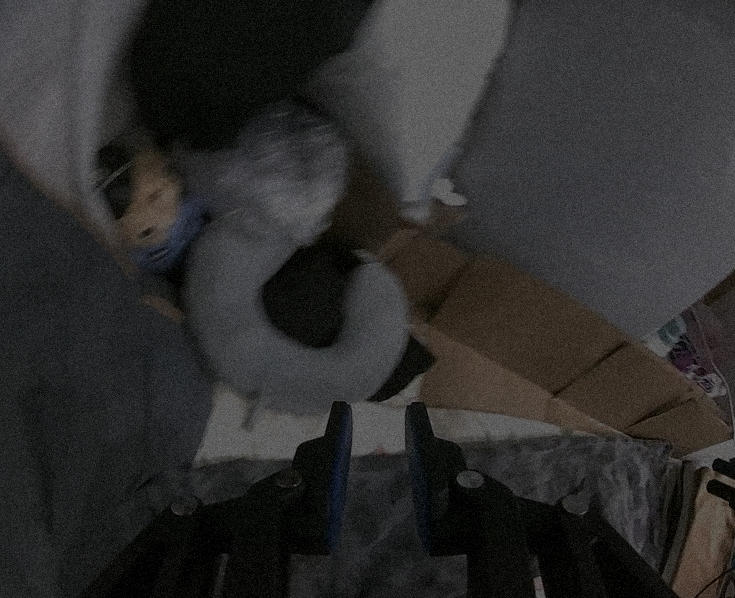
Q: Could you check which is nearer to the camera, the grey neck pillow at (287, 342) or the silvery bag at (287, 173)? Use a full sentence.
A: Between the grey neck pillow at (287, 342) and the silvery bag at (287, 173), the lens is nearest to the silvery bag.
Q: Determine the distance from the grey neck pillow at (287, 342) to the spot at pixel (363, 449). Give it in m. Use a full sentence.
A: The distance from the grey neck pillow at (287, 342) to the spot at pixel (363, 449) is 0.208 m.
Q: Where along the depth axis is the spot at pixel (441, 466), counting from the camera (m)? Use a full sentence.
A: The scene depth at the spot at pixel (441, 466) is 0.082 m.
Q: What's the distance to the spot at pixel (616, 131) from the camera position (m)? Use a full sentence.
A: The spot at pixel (616, 131) has a depth from the camera of 0.267 m.
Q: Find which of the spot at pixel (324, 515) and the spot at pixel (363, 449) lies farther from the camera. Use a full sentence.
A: Measured from the camera, the farther of the spot at pixel (324, 515) and the spot at pixel (363, 449) is the spot at pixel (363, 449).
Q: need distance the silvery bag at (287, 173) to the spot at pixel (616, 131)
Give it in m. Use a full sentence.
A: The estimated distance from the spot at pixel (616, 131) to the silvery bag at (287, 173) is 0.351 m.
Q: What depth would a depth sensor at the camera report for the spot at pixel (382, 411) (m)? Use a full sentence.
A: From where the picture was taken, the spot at pixel (382, 411) is about 0.515 m away.
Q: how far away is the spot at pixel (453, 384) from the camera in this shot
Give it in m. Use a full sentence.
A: The camera is separated from the spot at pixel (453, 384) by 0.568 m.
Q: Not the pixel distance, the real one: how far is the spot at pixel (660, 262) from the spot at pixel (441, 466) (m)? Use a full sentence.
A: The distance of the spot at pixel (660, 262) from the spot at pixel (441, 466) is about 0.500 m.
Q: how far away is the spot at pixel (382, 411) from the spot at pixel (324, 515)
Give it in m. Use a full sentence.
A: The vector from the spot at pixel (324, 515) to the spot at pixel (382, 411) has a length of 0.463 m.
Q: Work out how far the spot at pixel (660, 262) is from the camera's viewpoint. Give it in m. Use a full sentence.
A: The image puts the spot at pixel (660, 262) at a depth of 0.360 m.
